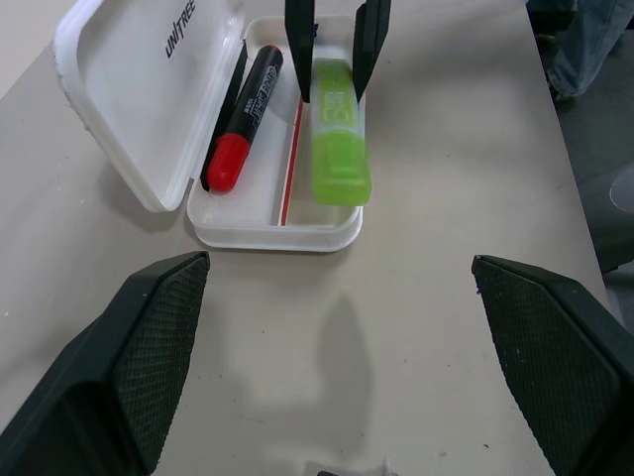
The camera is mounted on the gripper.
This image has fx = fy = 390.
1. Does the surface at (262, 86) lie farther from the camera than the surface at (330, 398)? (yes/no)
yes
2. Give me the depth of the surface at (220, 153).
0.19 m
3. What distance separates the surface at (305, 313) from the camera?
0.16 m
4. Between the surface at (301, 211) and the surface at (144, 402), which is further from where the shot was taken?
the surface at (301, 211)
